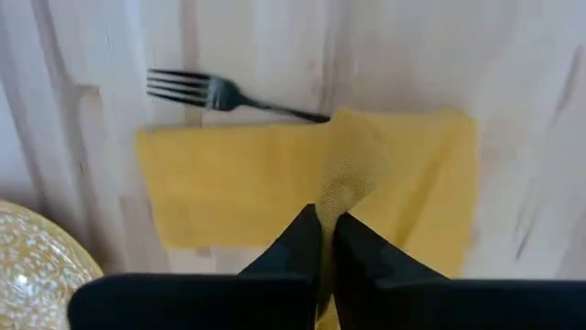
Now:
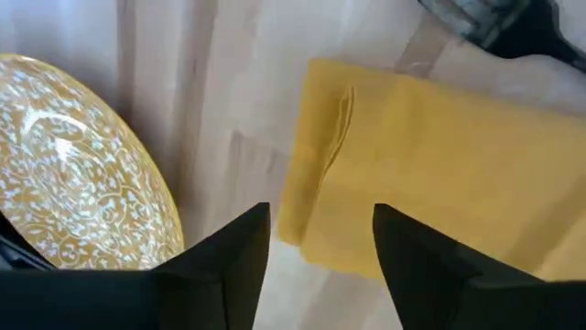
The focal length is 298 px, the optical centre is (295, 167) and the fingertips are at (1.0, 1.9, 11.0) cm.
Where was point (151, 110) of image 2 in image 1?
[63, 203]
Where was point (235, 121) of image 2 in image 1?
[117, 189]
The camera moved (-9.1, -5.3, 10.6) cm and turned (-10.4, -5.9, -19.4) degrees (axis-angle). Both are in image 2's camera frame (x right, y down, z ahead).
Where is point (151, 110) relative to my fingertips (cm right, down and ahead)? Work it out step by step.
Match in image 1: (63, 203)
Lens distortion: small, but the parallax is too slight for a reliable depth
Depth ≈ 19.3 cm
Right of the camera = (x - centre x) * depth / focal length = (151 - 295) * 19.3 / 298 = -9.3 cm
Down from the camera = (y - centre y) * depth / focal length = (110 - 167) * 19.3 / 298 = -3.7 cm
Offset = (right, down, depth) - fingertips = (-9.3, -3.7, 19.3) - (1.0, 1.9, 11.0) = (-10.3, -5.6, 8.3) cm
Between the fingers? no
